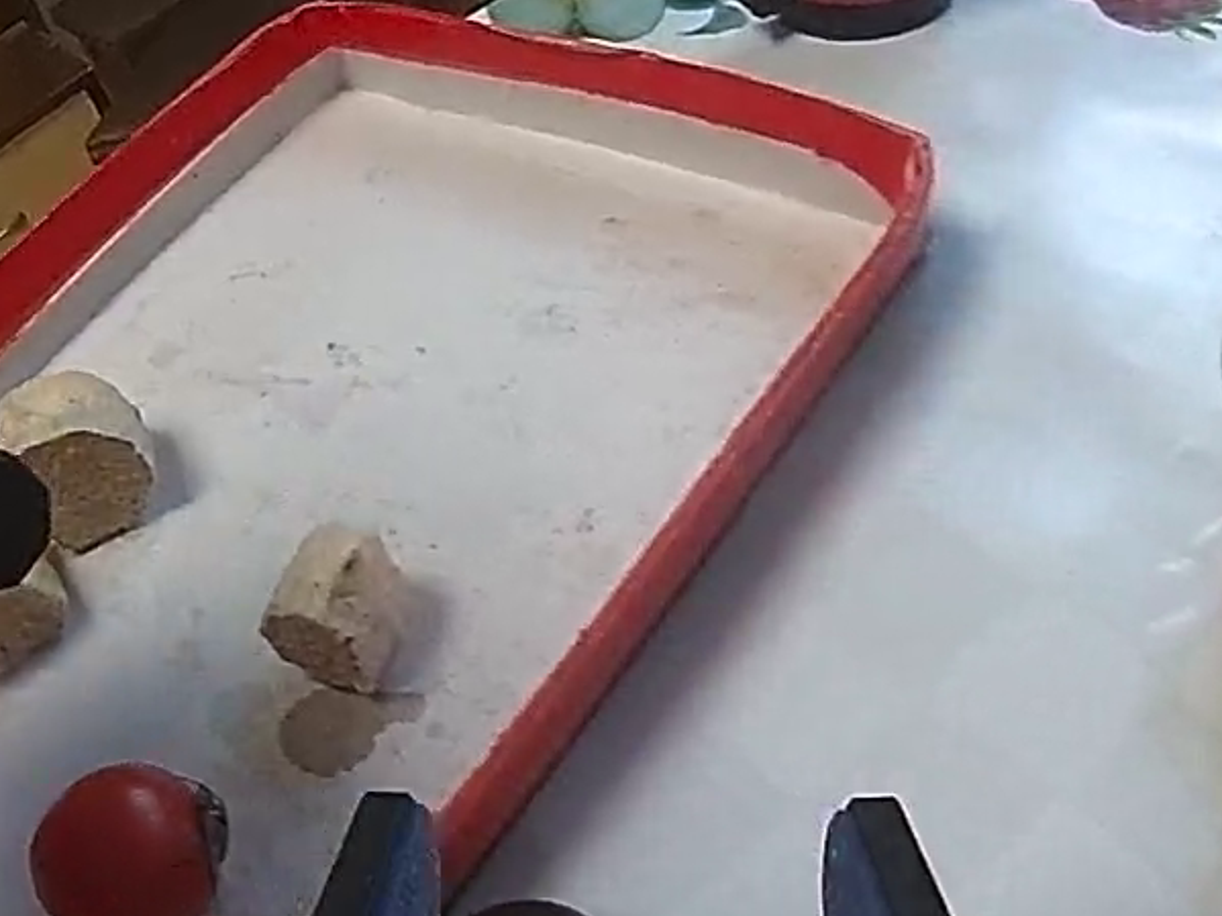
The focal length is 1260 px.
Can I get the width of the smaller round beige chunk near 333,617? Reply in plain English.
roughly 2.4 cm

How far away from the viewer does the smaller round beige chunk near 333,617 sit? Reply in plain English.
21.7 cm or so.

